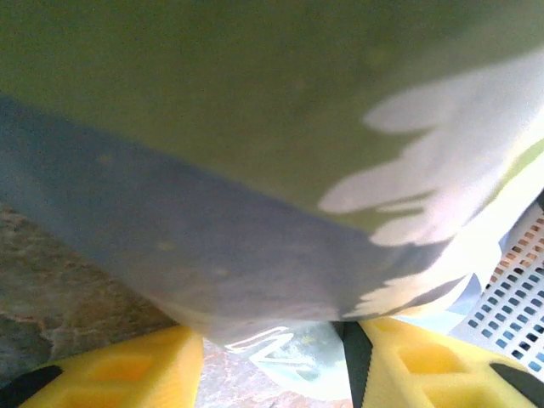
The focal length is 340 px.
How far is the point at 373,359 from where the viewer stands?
0.069m

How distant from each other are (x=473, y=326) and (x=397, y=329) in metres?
0.378

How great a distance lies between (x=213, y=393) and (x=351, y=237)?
0.096m

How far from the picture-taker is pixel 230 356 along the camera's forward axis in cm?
11.7

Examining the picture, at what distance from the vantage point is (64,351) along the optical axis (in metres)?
0.067

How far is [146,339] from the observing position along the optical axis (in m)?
0.074

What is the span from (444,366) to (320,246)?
1.48 inches

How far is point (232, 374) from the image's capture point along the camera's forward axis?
125 mm

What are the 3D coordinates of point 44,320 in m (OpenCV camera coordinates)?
(-0.041, 0.021, 0.060)

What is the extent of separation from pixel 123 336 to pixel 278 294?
0.038 m

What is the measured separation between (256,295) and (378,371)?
0.029 meters

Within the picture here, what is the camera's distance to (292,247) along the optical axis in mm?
61

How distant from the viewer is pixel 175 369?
67mm

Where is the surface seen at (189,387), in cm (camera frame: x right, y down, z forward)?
(-1.9, 4.3, 7.8)

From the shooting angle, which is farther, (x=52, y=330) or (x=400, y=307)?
(x=400, y=307)

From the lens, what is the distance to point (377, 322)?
8.0cm

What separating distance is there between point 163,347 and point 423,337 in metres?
0.056

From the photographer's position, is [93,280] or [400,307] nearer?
[93,280]

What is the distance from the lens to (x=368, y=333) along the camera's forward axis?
0.074 meters

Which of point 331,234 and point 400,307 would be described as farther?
point 400,307

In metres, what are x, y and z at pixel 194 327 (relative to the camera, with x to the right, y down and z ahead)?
(-0.017, 0.028, 0.077)
